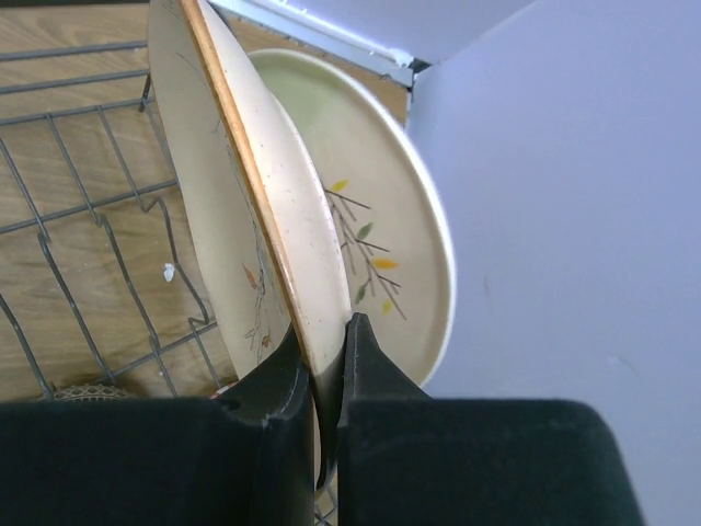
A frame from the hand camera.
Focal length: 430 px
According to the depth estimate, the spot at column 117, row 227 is 12.1 inches from the camera.
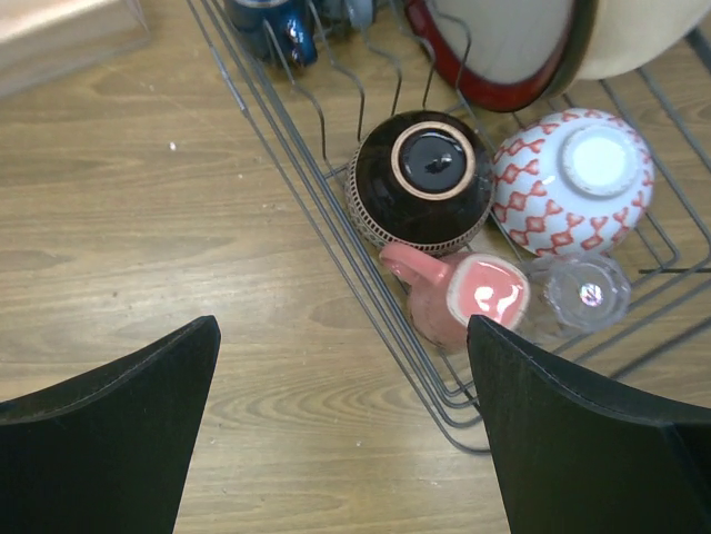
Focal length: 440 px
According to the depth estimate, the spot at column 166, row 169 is 14.4 inches from the camera.
